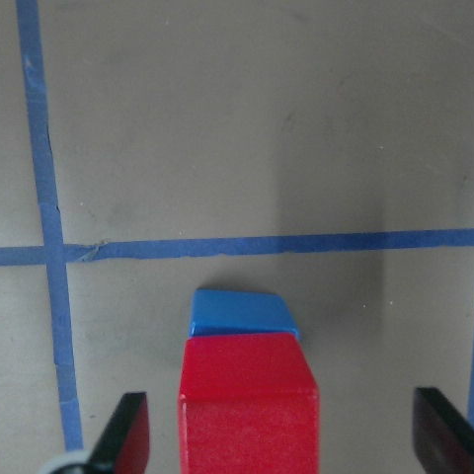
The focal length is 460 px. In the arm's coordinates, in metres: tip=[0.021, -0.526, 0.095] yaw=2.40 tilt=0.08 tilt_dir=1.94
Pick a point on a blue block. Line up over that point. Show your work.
Blue block: at (218, 311)
Spot straight below the gripper: (278, 405)
Error right in the image ~ -0.021 m
Error up in the image ~ 0.016 m
Image right, in the arm's axes = (cos(yaw), sin(yaw)) = (cos(2.40), sin(2.40)) = (-0.737, 0.675)
Image up, in the arm's axes = (-sin(yaw), cos(yaw)) = (-0.675, -0.737)
Move = error right * image right + error up * image up = -0.021 * (-0.737, 0.675) + 0.016 * (-0.675, -0.737) = (0.005, -0.026) m
New position = tip + move = (0.021, -0.526) + (0.005, -0.026) = (0.026, -0.552) m
Length of the move = sqrt(0.005**2 + (-0.026)**2) = 0.026 m
Lined up before moving (within 0.02 m)? 0.026 >= 0.02, so no
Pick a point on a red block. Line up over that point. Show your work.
Red block: at (249, 392)
Spot straight below the gripper: (278, 405)
Error right in the image ~ -0.011 m
Error up in the image ~ 0.005 m
Image right, in the arm's axes = (cos(yaw), sin(yaw)) = (cos(2.40), sin(2.40)) = (-0.737, 0.675)
Image up, in the arm's axes = (-sin(yaw), cos(yaw)) = (-0.675, -0.737)
Move = error right * image right + error up * image up = -0.011 * (-0.737, 0.675) + 0.005 * (-0.675, -0.737) = (0.005, -0.011) m
New position = tip + move = (0.021, -0.526) + (0.005, -0.011) = (0.026, -0.537) m
Length of the move = sqrt(0.005**2 + (-0.011)**2) = 0.012 m
Lined up before moving (within 0.02 m)? 0.012 < 0.02, so yes
